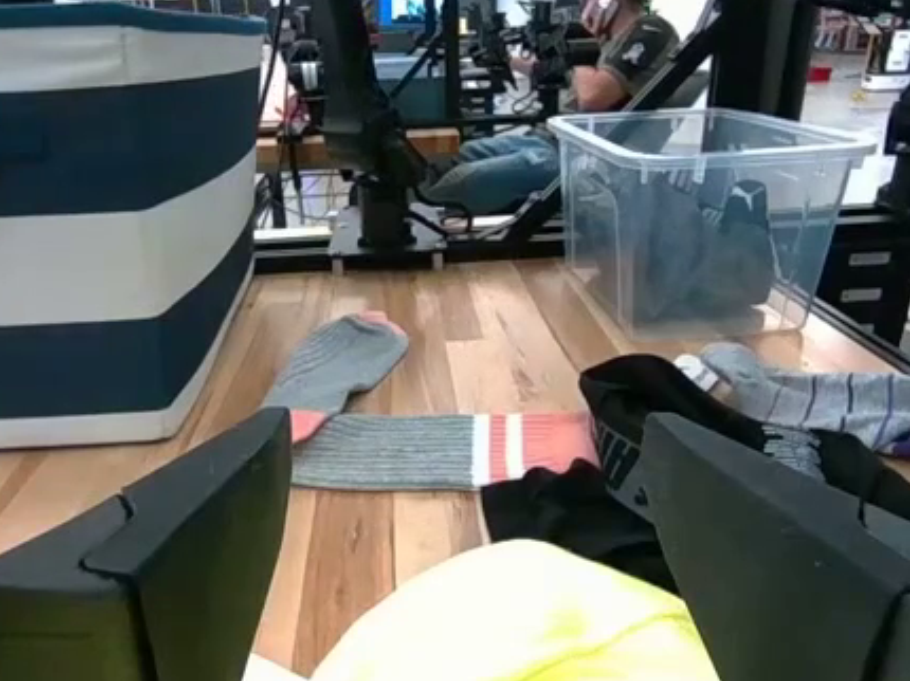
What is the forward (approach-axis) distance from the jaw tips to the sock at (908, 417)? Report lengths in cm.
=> Still 26.7 cm.
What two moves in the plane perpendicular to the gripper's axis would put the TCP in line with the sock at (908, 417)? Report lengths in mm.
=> It's 284 mm to the right and 128 mm down.
